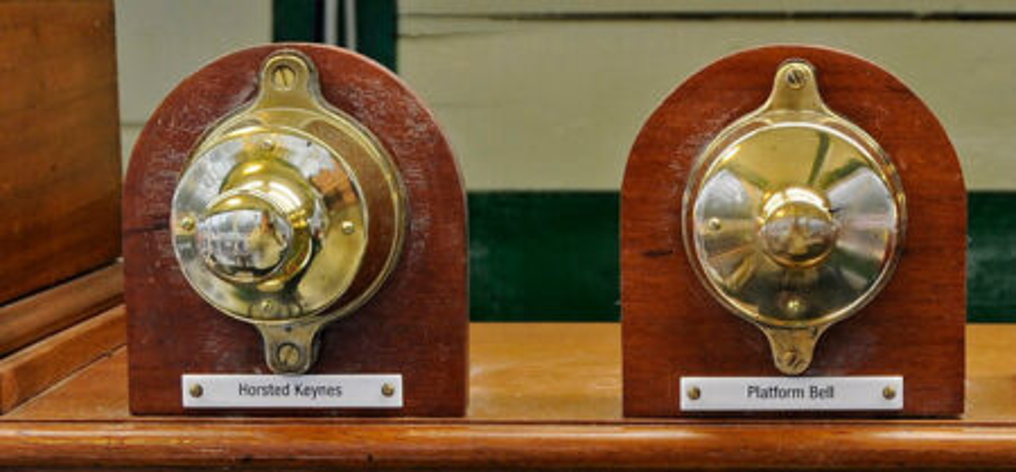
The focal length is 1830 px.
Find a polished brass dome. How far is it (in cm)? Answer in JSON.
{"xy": [793, 217], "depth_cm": 78.9}
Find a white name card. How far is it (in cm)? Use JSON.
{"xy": [292, 391], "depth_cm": 84.3}
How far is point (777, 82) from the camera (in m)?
0.816
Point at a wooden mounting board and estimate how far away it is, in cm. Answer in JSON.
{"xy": [351, 342], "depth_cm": 84.3}
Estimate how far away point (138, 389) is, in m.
0.853
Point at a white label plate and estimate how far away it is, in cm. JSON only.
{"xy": [791, 394], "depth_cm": 82.7}
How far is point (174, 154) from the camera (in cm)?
84.0
